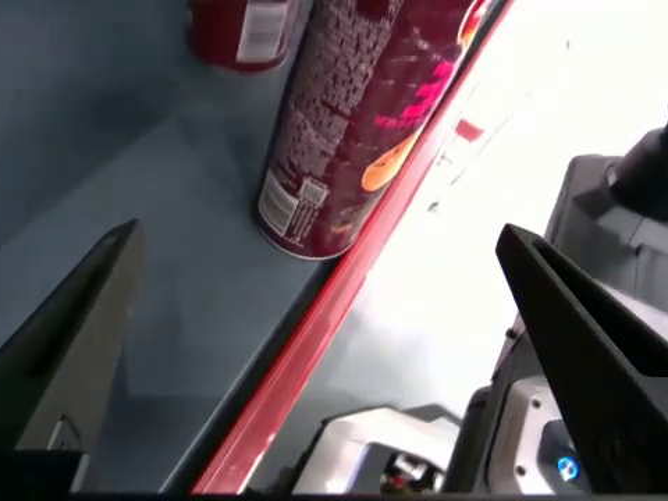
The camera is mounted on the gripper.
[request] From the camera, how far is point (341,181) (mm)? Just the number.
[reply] 212
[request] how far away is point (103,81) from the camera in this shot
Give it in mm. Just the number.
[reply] 277
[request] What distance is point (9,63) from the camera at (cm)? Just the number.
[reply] 26.3
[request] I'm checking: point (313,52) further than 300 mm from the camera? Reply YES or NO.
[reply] NO
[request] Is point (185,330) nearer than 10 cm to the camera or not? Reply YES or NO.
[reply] NO
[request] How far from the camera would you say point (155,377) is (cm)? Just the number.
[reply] 19.8
